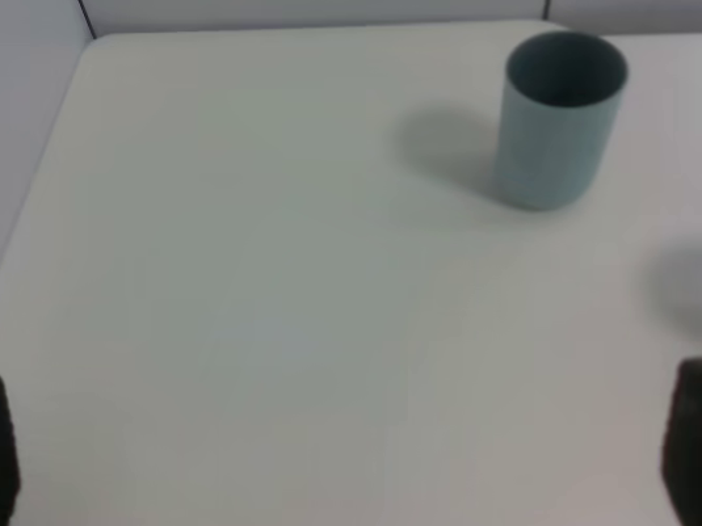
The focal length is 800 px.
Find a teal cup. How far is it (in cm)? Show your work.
Location: (566, 78)
Edge pixels: (550, 209), (571, 32)
Apparent size = √((571 - 550)² + (209 - 32)²) = 178 px
Actual size ≈ 10.9 cm
Distance = focal length · actual size / apparent size = 800 · 10.9 / 178 = 49.0 cm
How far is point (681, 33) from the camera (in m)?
0.648
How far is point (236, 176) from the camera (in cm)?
57.2
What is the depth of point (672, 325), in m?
0.448
